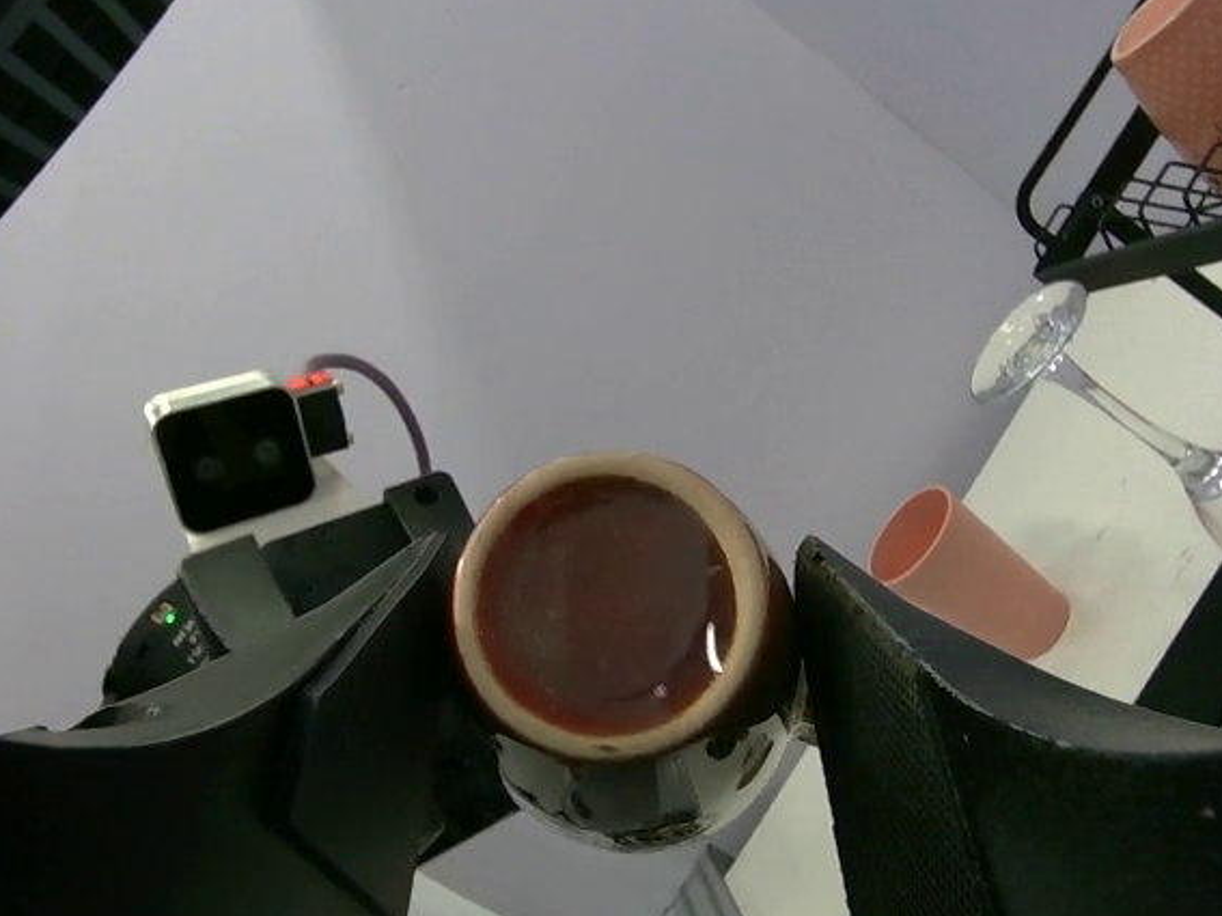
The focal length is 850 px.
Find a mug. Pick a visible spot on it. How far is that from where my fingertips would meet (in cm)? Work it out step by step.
Where the fingertips would meet: pixel (623, 537), depth ≈ 14.9 cm
Mug: pixel (621, 604), depth ≈ 11.6 cm
Forward = object depth − fingertip depth = 11.6 − 14.9 = -3.3 cm
Right of the fingertips ≈ 0.0 cm
Down from the fingertips ≈ 0.5 cm
Straight-line distance = √(forward² + right² + down²) = √((-3.3)² + 0.0² + 0.5²) = 3.3 cm
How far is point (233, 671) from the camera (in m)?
0.09
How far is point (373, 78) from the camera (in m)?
0.82
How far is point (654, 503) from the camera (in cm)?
12.1
